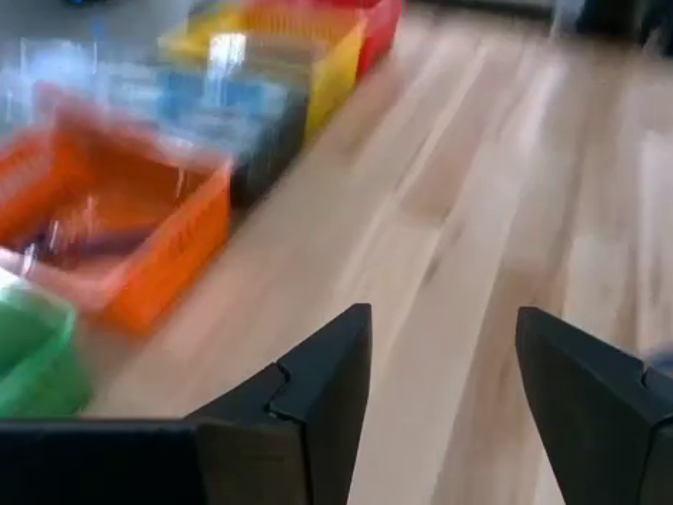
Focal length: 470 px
gripper to the orange bin located at (x=69, y=163) move?? left right up down fwd back
Tell me briefly.
Roughly 249 mm to the left, 4 mm up and 230 mm forward.
